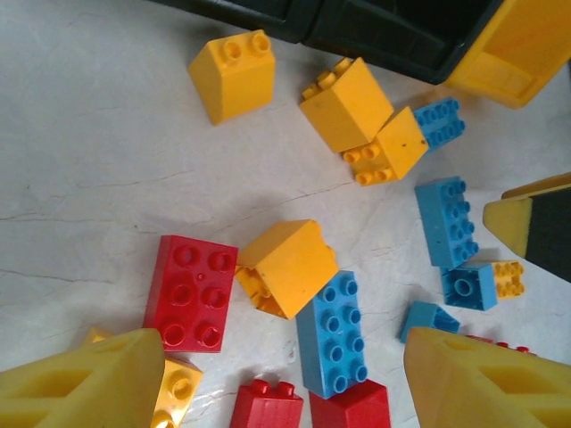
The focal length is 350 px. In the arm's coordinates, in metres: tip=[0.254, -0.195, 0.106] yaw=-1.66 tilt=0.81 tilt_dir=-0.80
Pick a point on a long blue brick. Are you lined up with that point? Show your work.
Long blue brick: pixel (332, 334)
Where the gripper would land if lowered vertically: (192, 315)
Offset right in the image: about 0.080 m
Offset up in the image: about -0.017 m
Image right, in the arm's axes = (cos(yaw), sin(yaw)) = (cos(-1.66), sin(-1.66)) = (-0.089, -0.996)
Image up, in the arm's axes = (-sin(yaw), cos(yaw)) = (0.996, -0.089)
Move = offset right * image right + offset up * image up = 0.080 * (-0.089, -0.996) + (-0.017) * (0.996, -0.089) = (-0.024, -0.078) m
Goal = tip + move = (0.254, -0.195) + (-0.024, -0.078) = (0.230, -0.273) m
Distance to move = sqrt((-0.024)^2 + (-0.078)^2) = 0.082 m
Lined up (within 0.02 m)? 0.082 >= 0.02, so no
